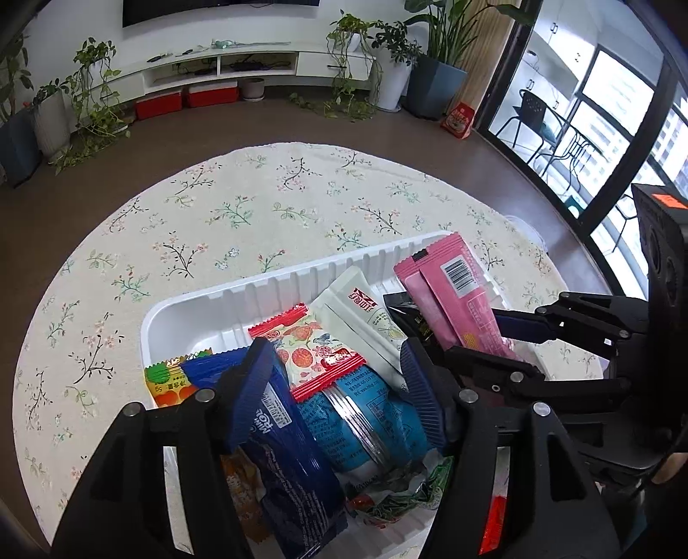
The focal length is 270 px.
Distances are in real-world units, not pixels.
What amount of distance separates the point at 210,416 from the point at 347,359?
10.3cm

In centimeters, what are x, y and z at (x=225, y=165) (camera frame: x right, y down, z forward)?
(-14.2, -14.4, 30.1)

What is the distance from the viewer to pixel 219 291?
0.571 feet

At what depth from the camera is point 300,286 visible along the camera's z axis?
0.670ft

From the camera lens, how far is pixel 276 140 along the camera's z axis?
126.9 cm

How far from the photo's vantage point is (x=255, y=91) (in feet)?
5.152

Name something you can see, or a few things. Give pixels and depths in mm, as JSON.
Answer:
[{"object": "white tray", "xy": [275, 283], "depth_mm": 193}, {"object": "dark blue biscuit packet", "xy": [292, 464], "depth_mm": 108}, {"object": "red-edged fruit-print packet", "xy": [313, 352], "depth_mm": 161}, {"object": "light blue packet", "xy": [366, 425], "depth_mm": 131}]

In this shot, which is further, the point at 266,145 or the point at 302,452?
the point at 266,145

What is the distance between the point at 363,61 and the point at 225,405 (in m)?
2.245

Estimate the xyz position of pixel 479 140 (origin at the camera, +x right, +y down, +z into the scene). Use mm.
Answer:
(1427, -1346, 2101)

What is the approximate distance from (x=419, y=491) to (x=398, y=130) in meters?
1.996

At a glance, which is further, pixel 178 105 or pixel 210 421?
pixel 178 105

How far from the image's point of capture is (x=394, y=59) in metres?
1.493

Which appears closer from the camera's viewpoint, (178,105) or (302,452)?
(302,452)

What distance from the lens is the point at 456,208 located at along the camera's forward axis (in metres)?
0.346

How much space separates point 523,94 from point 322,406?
10.236 ft

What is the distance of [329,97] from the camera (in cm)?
177.2

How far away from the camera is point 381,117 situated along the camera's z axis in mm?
1757
